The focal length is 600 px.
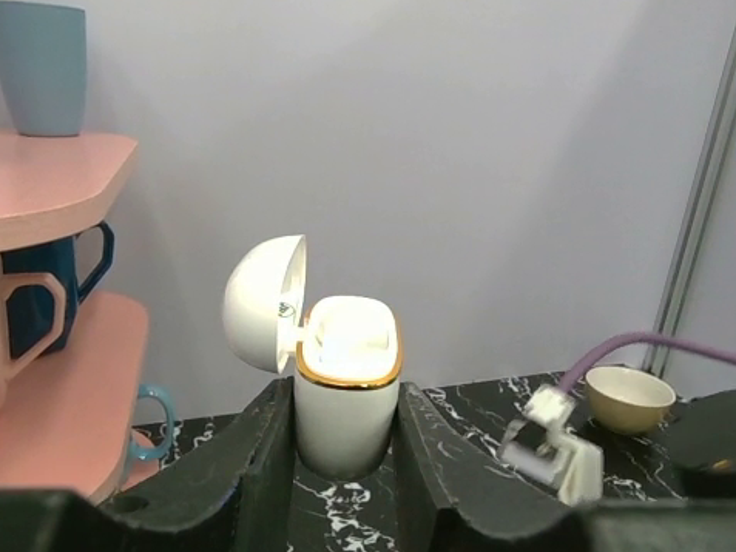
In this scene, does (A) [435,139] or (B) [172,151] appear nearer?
(B) [172,151]

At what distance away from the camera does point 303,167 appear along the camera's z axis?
716 millimetres

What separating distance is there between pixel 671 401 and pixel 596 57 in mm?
466

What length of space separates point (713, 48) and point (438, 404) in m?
0.644

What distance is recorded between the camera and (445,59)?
0.738 meters

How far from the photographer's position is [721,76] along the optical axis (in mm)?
912

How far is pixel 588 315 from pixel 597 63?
38.3cm

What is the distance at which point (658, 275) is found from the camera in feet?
3.308

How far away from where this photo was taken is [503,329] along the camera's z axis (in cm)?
92.1

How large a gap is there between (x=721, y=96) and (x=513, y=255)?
395 mm

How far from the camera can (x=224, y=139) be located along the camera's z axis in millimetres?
670

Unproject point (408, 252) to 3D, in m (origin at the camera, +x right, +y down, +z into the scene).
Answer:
(0.053, -0.031, 0.809)

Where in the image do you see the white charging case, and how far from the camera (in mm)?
[346, 387], 117 mm

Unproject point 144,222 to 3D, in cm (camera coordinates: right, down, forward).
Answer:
(-24.9, -5.9, 66.6)

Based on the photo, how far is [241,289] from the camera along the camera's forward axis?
11.9 cm

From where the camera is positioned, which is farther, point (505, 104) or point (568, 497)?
point (505, 104)

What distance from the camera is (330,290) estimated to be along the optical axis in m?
0.784

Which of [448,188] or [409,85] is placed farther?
[448,188]
